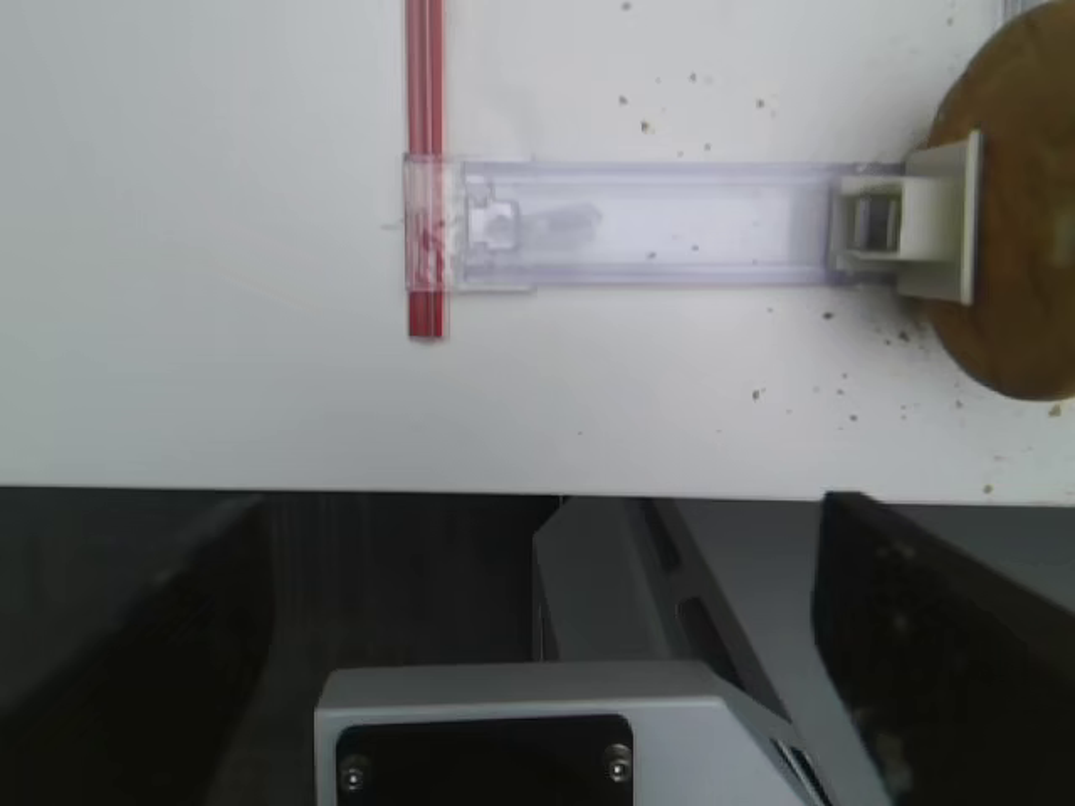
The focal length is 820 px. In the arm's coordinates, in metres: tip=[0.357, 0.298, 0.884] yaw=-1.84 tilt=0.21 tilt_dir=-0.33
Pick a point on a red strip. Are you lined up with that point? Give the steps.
Red strip: at (430, 83)
Going straight down, the gripper lands at: (533, 390)
Offset right in the image ~ -0.028 m
Offset up in the image ~ 0.088 m
Image right, in the arm's axes = (cos(yaw), sin(yaw)) = (cos(-1.84), sin(-1.84)) = (-0.266, -0.964)
Image up, in the arm's axes = (-sin(yaw), cos(yaw)) = (0.964, -0.266)
Move = offset right * image right + offset up * image up = -0.028 * (-0.266, -0.964) + 0.088 * (0.964, -0.266) = (0.092, 0.004) m
Target = tip + move = (0.357, 0.298) + (0.092, 0.004) = (0.449, 0.302) m
Length of the move = sqrt(0.092**2 + 0.004**2) = 0.092 m
Lined up (within 0.02 m)? 0.092 >= 0.02, so no
